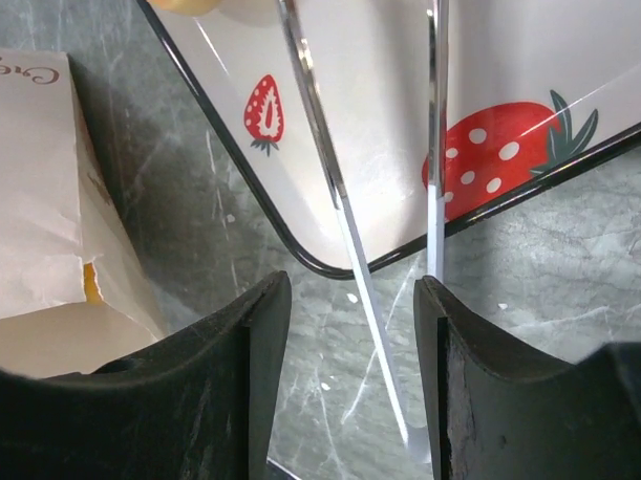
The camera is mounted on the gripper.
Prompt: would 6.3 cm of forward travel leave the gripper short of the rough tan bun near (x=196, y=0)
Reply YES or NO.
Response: YES

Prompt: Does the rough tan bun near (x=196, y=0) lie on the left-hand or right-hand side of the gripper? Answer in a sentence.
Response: It's left for the rough tan bun near (x=196, y=0).

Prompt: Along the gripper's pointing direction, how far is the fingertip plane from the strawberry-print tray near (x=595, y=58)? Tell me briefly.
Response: 6.4 cm.

